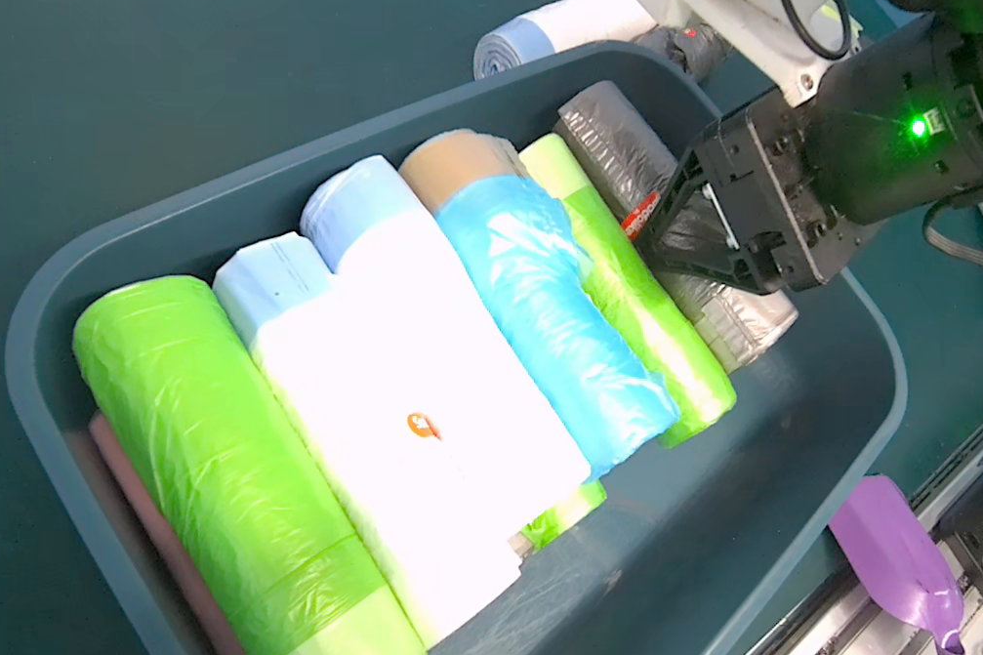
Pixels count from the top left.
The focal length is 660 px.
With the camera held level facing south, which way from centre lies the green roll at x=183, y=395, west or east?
east
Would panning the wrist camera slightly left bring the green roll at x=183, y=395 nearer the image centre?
yes
